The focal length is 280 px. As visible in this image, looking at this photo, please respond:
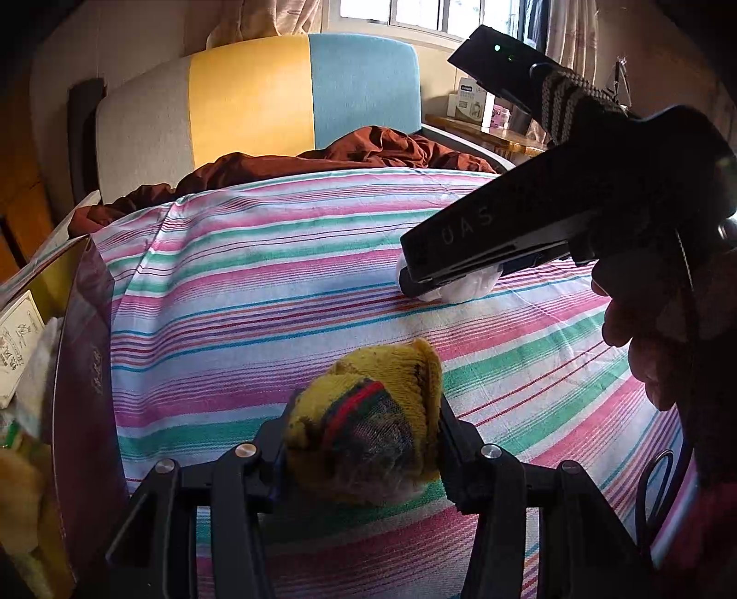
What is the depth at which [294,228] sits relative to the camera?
23.7 centimetres

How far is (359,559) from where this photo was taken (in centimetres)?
7.9

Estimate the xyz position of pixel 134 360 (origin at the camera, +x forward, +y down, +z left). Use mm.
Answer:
(137, 25, 151)

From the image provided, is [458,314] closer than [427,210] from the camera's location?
Yes

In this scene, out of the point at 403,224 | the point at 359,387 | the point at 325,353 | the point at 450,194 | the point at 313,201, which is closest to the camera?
the point at 359,387

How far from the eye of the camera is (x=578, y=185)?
5.1 cm

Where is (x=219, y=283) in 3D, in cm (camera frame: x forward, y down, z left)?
(18.0, -2.7, 10.4)

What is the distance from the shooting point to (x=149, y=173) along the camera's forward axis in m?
0.590

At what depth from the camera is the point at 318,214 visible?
25.6cm

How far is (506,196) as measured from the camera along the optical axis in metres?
0.070

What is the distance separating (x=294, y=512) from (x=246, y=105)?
92.8 centimetres

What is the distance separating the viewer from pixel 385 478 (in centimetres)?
7.7

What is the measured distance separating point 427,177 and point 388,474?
0.388m

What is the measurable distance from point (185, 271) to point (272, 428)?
0.173 metres

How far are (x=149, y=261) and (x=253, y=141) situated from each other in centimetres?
68.7

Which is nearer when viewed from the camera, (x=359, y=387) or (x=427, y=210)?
(x=359, y=387)

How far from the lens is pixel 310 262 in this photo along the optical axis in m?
0.202

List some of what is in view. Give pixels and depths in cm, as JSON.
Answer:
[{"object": "balled yellow sock", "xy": [368, 428], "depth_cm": 7.8}]
